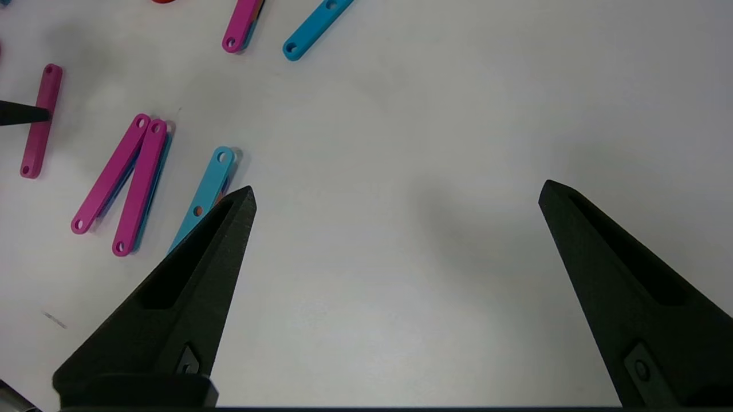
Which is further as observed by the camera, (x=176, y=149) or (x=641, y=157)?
(x=176, y=149)

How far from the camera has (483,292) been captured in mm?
252

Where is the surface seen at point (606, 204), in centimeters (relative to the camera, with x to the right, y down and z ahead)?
(15.6, -0.4, 24.3)

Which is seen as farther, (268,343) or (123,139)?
(123,139)

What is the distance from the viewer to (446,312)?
25.6 cm

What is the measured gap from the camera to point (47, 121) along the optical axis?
0.387 m

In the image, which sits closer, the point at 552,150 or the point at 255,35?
the point at 552,150

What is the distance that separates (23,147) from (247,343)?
350 millimetres

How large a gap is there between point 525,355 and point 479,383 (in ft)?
0.115

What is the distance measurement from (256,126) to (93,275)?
0.210 metres

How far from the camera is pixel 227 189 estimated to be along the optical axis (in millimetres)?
321

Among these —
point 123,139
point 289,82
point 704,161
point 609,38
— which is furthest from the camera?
point 123,139

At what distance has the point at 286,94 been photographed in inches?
12.77

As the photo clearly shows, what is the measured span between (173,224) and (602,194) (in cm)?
34.1

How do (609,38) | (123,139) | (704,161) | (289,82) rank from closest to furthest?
(704,161) < (609,38) < (289,82) < (123,139)

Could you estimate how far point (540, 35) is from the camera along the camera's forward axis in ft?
0.901

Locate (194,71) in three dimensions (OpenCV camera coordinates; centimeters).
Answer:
(-16.8, -13.4, 35.7)

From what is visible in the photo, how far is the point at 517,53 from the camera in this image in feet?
0.909

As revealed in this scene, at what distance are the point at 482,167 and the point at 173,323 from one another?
0.770 ft

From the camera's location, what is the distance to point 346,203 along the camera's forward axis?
291 millimetres

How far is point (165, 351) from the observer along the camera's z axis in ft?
0.233

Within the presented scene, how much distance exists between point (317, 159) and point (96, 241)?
0.767 ft

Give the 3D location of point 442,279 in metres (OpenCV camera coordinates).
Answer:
(0.051, 0.048, 0.261)
